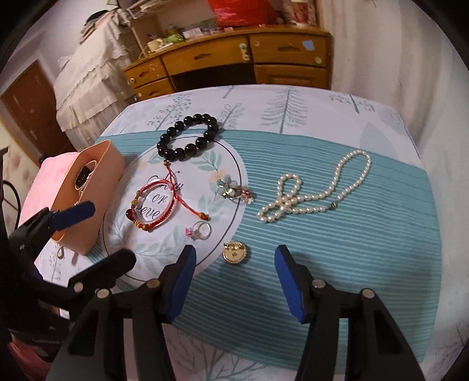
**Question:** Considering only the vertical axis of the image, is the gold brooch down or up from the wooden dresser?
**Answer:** down

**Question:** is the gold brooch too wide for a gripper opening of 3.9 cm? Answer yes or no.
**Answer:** no

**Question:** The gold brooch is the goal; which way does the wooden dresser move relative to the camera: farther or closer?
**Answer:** closer

